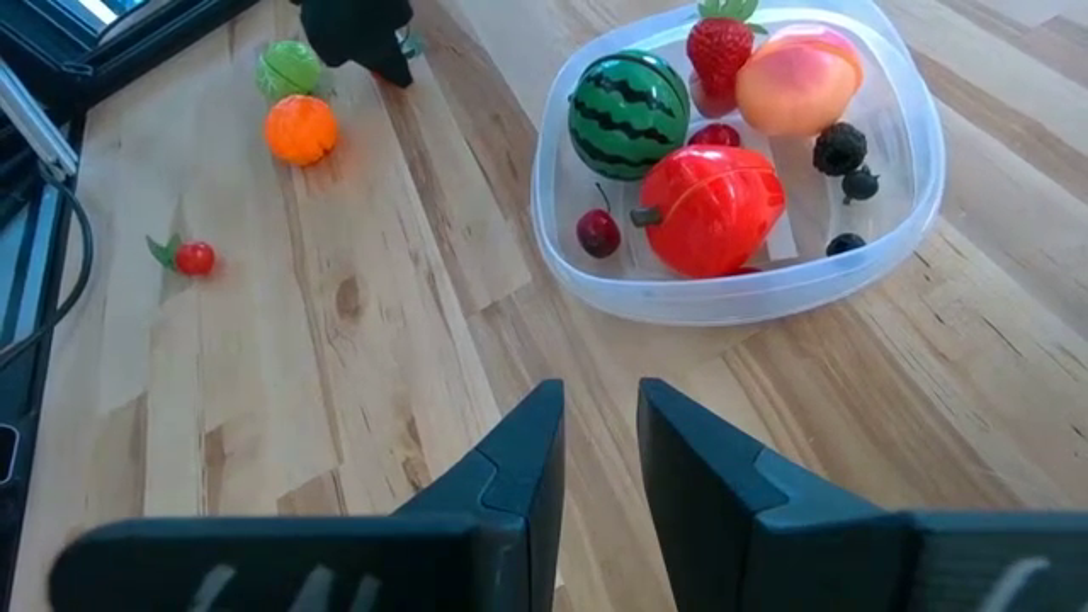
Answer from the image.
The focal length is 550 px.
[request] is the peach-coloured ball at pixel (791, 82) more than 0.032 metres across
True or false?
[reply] true
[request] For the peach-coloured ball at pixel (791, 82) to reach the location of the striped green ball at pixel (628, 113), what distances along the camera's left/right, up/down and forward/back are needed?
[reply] 0.074 metres to the left / 0.009 metres down / 0.016 metres forward
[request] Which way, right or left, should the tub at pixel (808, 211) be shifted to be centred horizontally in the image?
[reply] left
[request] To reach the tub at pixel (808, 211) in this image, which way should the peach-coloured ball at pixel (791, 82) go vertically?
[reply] down
